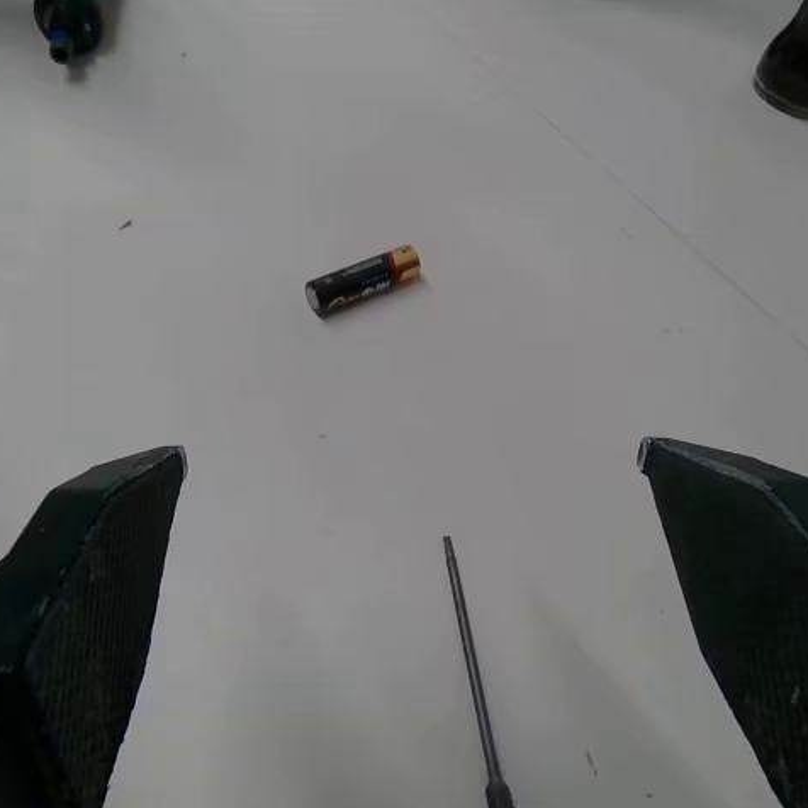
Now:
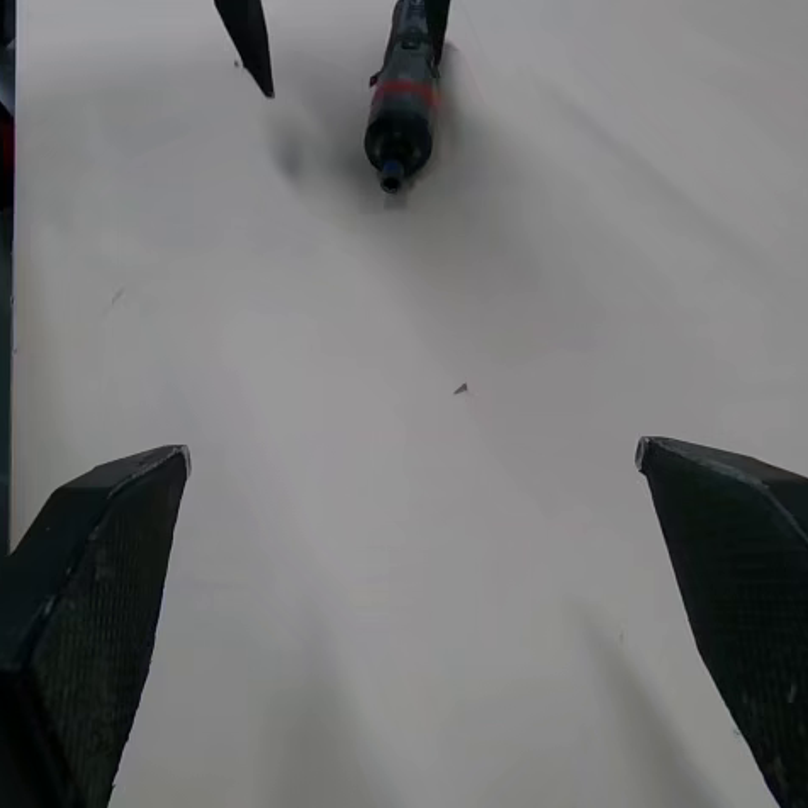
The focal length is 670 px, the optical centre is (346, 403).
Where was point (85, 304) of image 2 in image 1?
out of view
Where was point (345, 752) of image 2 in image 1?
[8, 498]
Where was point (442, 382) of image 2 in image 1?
[108, 228]
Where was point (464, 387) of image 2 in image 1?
[128, 224]
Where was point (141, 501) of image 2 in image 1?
on the gripper
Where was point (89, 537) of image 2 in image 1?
on the gripper
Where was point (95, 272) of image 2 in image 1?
out of view
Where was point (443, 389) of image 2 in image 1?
[109, 233]
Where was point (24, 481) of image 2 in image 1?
out of view
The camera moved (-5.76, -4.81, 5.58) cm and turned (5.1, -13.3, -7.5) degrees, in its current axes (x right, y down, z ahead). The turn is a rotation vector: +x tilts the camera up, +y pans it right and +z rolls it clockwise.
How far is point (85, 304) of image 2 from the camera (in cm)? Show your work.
Match in image 1: out of view, so can't triangulate
Depth by eye ≈ 28.4 cm
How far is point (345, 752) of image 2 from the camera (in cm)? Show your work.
Match in image 1: (8, 498)
Lens distortion: small
Without the rotation = (8, 498) rotated by (-5.1, 13.3, 7.5) degrees = (170, 517)
Shift in y = 517 - 752 = -235 px
Pixels from centre = 517 - 403 = 114 px
Depth = (focal length × move down - pixels from centre × move ahead) / shift = (670 × (-4.81) - 114 × 5.58) / (-235) = (-3222.7 - 636.12) / (-235) = -3858.82 / (-235) = 16.4 cm
